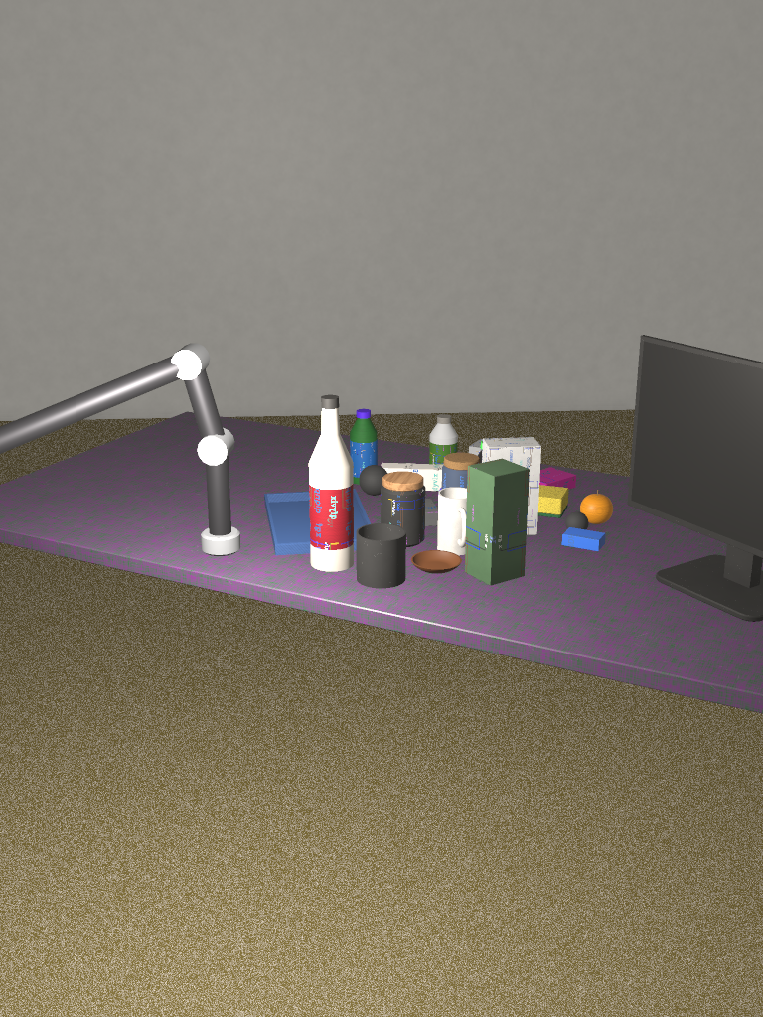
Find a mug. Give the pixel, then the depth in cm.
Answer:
(452, 519), 206.6 cm

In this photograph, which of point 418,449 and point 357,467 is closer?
point 357,467

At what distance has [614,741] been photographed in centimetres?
284.5

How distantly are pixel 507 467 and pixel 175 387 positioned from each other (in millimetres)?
3849

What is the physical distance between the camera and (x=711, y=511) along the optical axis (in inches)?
76.93

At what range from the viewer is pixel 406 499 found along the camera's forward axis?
6.845 feet

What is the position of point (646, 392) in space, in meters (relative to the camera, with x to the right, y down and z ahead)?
(0.461, -0.202, 2.029)

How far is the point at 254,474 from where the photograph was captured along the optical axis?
2.52 metres

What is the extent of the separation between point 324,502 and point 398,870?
859 mm

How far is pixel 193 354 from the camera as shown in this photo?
6.441ft

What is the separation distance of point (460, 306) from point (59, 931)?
3.89 m

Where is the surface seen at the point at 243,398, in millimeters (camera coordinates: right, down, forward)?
(-662, -528, 5608)

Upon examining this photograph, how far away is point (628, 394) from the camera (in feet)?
18.84

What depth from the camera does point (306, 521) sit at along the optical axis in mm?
2240

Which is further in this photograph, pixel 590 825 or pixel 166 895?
pixel 590 825

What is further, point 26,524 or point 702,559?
point 26,524

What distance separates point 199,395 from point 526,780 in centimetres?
125.0

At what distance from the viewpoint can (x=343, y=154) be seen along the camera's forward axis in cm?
525.9
